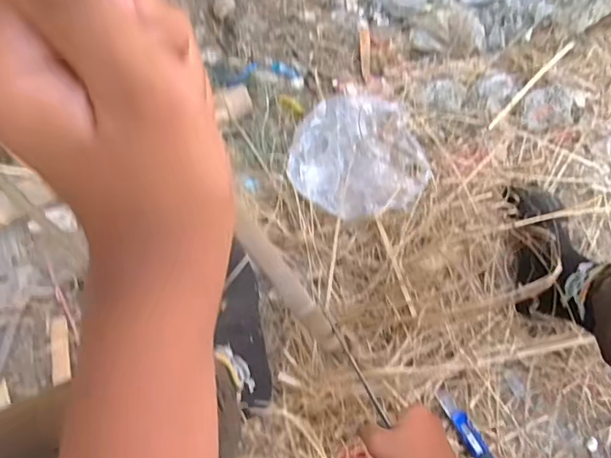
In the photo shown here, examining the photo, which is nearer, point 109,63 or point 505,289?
point 109,63

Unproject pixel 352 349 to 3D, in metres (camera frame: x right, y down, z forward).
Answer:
(0.069, 0.167, 0.690)

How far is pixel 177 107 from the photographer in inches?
6.08

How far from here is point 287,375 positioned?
66.0 cm

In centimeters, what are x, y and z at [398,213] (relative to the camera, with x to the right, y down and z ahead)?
(14.2, -2.4, 73.8)

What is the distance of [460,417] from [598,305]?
0.746 feet

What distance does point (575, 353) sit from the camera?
2.200 ft

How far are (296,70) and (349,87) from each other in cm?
9.9

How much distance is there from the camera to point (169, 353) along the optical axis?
19.0 centimetres

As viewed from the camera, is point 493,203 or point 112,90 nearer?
point 112,90

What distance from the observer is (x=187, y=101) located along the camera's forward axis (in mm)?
157

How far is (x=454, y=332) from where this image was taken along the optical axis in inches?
25.09

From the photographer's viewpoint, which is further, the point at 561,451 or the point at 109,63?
the point at 561,451

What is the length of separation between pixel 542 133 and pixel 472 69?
17.8 cm

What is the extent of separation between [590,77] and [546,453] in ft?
2.188

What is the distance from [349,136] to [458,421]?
43.3 centimetres

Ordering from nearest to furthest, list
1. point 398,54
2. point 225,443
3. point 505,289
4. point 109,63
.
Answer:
point 109,63 < point 225,443 < point 505,289 < point 398,54

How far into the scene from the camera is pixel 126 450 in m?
0.186

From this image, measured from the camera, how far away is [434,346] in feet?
2.143

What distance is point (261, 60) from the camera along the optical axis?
35.58 inches

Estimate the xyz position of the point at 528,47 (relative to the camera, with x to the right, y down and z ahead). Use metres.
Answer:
(0.432, -0.352, 0.911)

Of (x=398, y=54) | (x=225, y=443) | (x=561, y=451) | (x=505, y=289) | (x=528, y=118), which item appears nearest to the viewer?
(x=225, y=443)

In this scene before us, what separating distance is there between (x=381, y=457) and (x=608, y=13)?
0.937 m
